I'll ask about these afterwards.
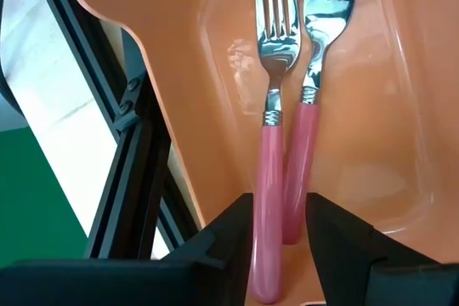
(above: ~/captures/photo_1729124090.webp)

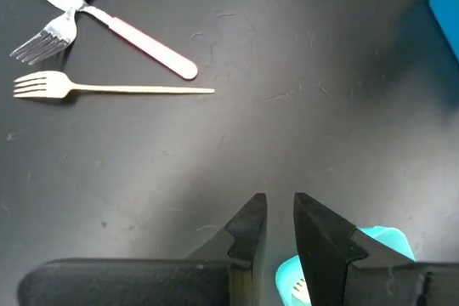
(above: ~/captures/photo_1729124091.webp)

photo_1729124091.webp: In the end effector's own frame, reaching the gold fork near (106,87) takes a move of 157 mm left, 27 mm up and 182 mm forward.
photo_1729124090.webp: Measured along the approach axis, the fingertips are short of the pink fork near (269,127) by 57 mm.
